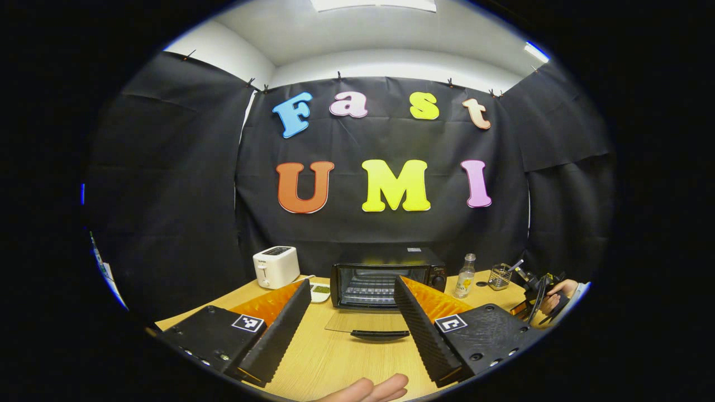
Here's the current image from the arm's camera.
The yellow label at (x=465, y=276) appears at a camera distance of 48.2 centimeters.
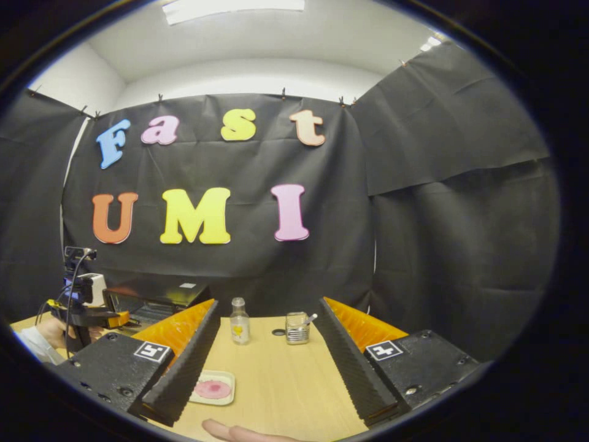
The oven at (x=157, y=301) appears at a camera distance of 42.6 centimeters.
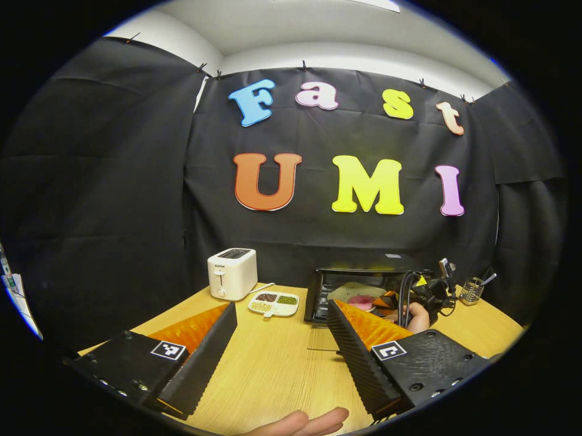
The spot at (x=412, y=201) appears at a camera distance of 78.8 centimeters.
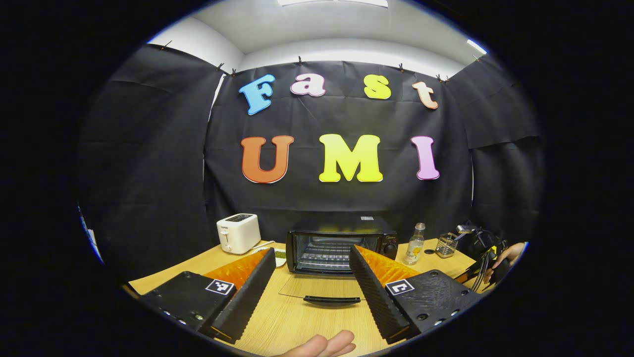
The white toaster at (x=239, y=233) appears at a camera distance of 57.1 centimeters.
